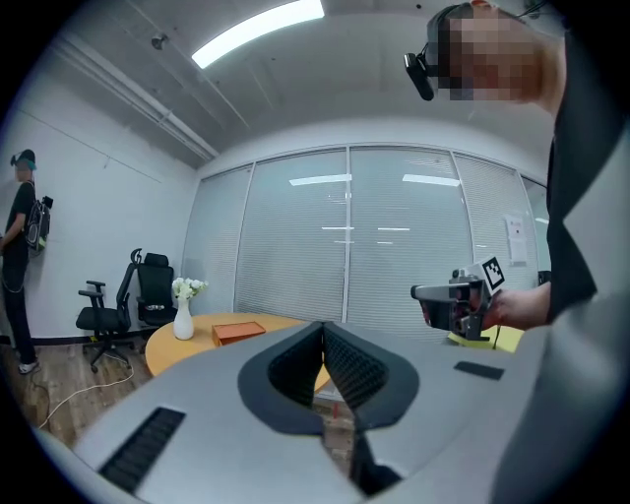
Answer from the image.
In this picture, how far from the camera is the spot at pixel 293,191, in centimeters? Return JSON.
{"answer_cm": 139.6}
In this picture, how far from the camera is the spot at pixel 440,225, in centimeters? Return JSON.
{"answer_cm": 102.6}
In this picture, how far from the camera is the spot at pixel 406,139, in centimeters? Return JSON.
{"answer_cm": 119.9}
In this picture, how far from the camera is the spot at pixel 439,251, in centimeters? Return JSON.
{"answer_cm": 100.2}
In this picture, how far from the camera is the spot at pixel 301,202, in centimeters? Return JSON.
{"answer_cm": 135.5}
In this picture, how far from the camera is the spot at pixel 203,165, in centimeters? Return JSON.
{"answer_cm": 189.2}
